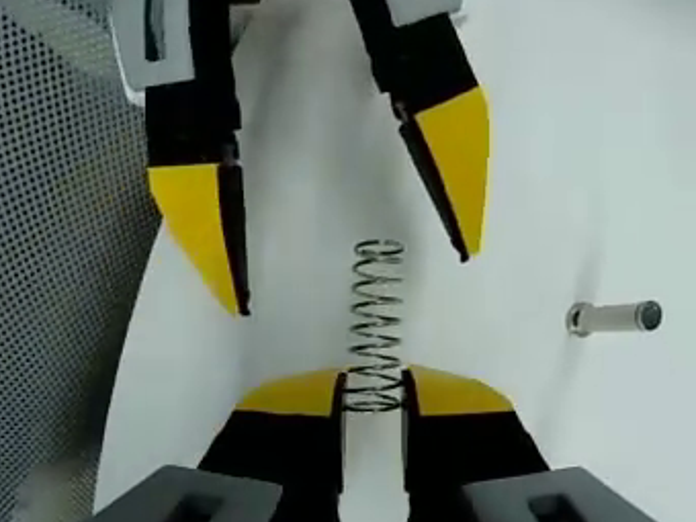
Tell me how far into the scene point 76,377 sits, measured from the camera. I need it in cm. Number only.
=> 20.3
Of point 166,359 and point 129,283, is the latter farther from the camera?
=> Yes
Distance, point 76,377 to point 686,82 (cm)? Number only.
=> 41.2
Please tell me the depth of point 686,82 as seen from the camera. I need it in cm. Number only.
=> 20.1
If I'm looking through this camera, how far away is point 132,402 (cm)? Number only.
=> 18.6
